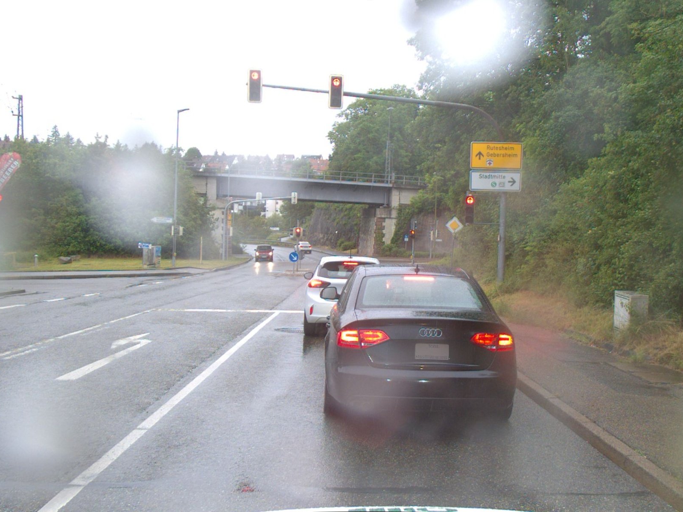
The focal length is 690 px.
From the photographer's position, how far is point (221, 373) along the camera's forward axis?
28.0 feet

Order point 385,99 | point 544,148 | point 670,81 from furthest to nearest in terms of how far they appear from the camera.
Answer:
point 544,148 → point 385,99 → point 670,81

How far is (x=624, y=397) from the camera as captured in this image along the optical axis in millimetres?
7079

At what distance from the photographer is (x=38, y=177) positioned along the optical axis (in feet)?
199

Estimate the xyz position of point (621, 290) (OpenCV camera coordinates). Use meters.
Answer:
(5.17, 0.61, 12.56)

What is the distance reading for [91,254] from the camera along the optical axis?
6022 cm

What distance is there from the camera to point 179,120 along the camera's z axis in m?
45.7

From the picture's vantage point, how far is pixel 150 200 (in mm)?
64365

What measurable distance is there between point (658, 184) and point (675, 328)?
2635mm

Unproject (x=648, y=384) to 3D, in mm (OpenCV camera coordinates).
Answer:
(3697, 1472, 8187)

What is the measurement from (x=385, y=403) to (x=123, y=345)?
21.7ft

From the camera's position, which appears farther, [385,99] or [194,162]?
[194,162]

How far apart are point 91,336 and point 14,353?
2.14 metres

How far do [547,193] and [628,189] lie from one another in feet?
25.7

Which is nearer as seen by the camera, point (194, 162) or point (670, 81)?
point (670, 81)

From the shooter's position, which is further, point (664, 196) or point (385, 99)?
point (385, 99)

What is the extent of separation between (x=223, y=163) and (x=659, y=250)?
6797 cm

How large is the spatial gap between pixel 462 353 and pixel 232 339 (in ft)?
22.8

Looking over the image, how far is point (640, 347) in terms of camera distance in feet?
34.8

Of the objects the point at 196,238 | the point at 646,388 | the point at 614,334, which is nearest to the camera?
the point at 646,388

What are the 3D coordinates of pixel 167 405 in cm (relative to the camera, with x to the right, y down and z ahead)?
(-171, 140, 685)

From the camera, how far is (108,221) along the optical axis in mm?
60721

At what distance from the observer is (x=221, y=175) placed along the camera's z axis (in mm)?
76517
